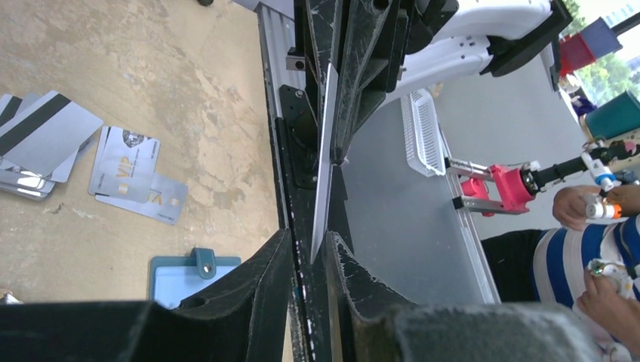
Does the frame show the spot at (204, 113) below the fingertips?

Nope

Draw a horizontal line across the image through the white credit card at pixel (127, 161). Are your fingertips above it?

Nope

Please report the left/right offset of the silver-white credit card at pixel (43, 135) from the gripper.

Left: 26.5cm

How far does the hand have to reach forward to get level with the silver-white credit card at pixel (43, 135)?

Approx. 16.3cm

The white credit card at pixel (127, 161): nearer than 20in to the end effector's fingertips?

Yep

